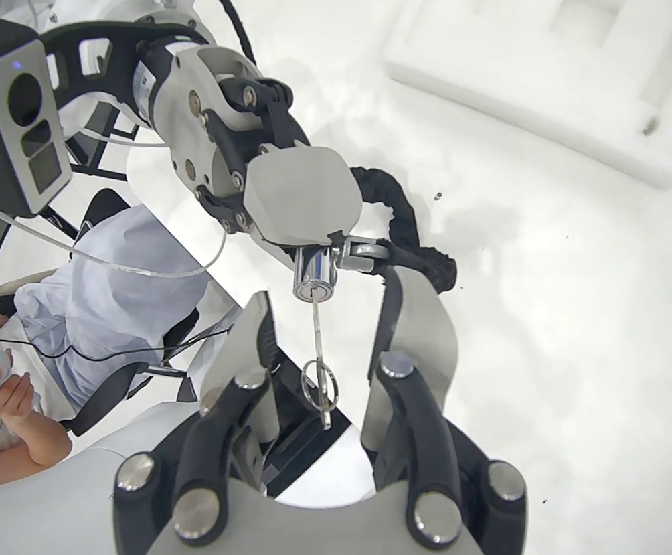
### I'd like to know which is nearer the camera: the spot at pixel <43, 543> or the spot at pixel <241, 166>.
The spot at pixel <241, 166>, by the look of it.

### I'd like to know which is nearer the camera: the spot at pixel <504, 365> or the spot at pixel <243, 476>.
The spot at pixel <243, 476>, by the look of it.

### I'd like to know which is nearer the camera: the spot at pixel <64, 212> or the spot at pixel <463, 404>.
The spot at pixel <463, 404>, by the look of it.

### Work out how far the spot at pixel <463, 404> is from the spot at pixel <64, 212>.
Approximately 208 centimetres.

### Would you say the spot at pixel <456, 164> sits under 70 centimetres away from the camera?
Yes

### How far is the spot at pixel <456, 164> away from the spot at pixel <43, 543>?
~54 centimetres

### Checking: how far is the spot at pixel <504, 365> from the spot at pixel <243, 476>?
Best guess: 36 centimetres.

